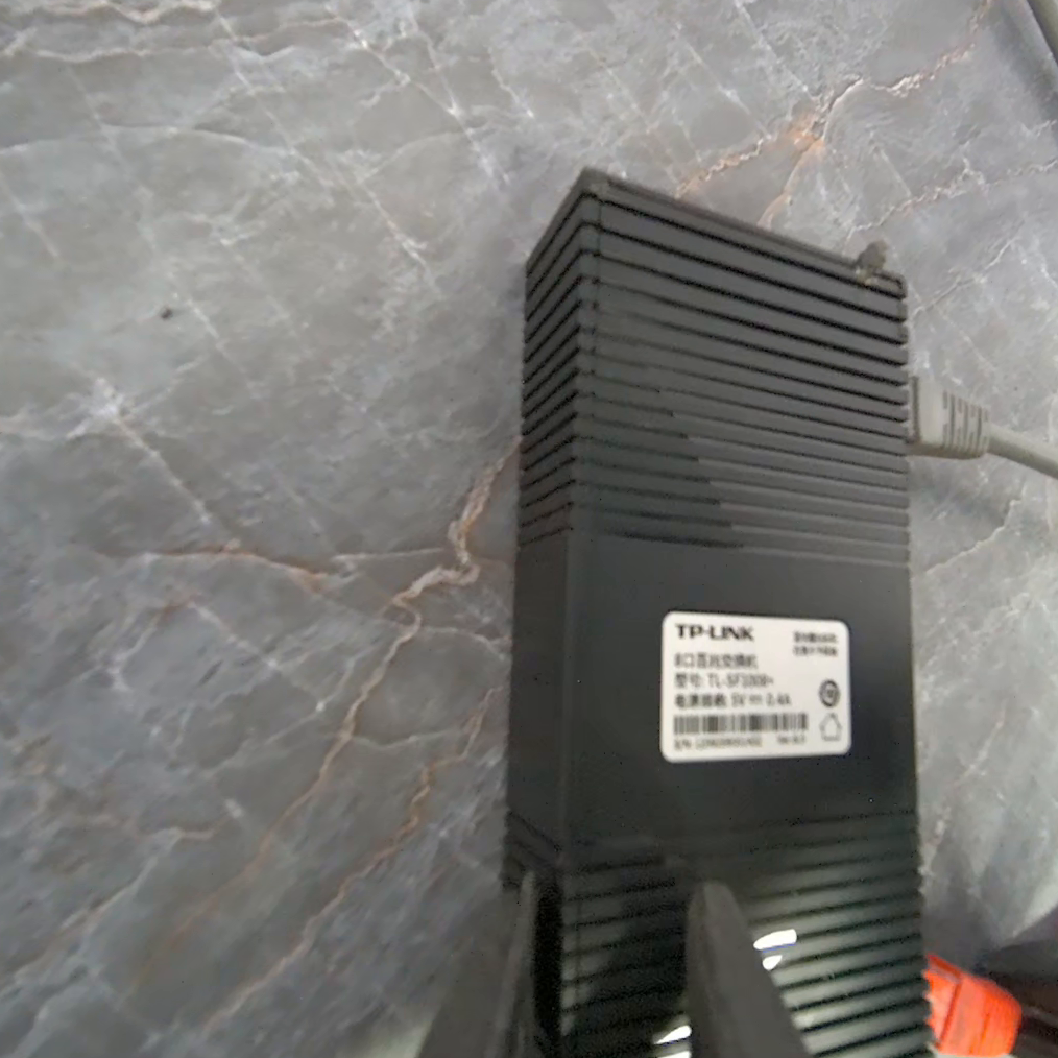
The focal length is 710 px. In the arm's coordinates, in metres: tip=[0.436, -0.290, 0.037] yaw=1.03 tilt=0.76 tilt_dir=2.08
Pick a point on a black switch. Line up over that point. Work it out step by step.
Black switch: pixel (714, 482)
Going straight down, the gripper lands at: (594, 941)
Offset right in the image ≈ 0.018 m
Offset up in the image ≈ 0.060 m
Image right, in the arm's axes = (cos(yaw), sin(yaw)) = (cos(1.03), sin(1.03)) = (0.515, 0.857)
Image up, in the arm's axes = (-sin(yaw), cos(yaw)) = (-0.857, 0.515)
Move = offset right * image right + offset up * image up = 0.018 * (0.515, 0.857) + 0.060 * (-0.857, 0.515) = (-0.042, 0.046) m
Target = tip + move = (0.436, -0.290) + (-0.042, 0.046) = (0.394, -0.244) m
Distance to move = sqrt((-0.042)^2 + 0.046^2) = 0.062 m
Already lined up (within 0.02 m)? 0.062 >= 0.02, so no
